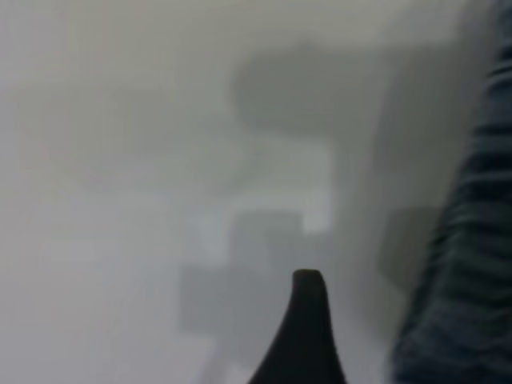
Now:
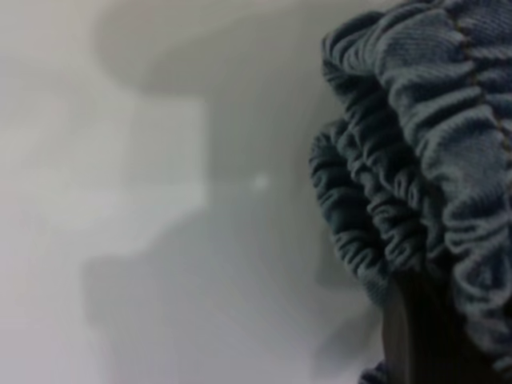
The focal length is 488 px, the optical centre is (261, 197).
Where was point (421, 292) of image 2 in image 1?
on the gripper
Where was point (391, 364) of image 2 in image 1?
on the gripper
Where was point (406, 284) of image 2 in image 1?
on the gripper
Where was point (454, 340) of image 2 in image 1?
on the gripper
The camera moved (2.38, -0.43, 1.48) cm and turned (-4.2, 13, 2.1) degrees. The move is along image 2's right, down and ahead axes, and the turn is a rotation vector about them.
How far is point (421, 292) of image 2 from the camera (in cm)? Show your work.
Same point in image 1: it moves with the camera, so can't triangulate
Depth by eye ~ 11.2 cm
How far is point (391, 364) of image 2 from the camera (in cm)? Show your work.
Same point in image 1: it moves with the camera, so can't triangulate
Depth by eye ~ 11.9 cm
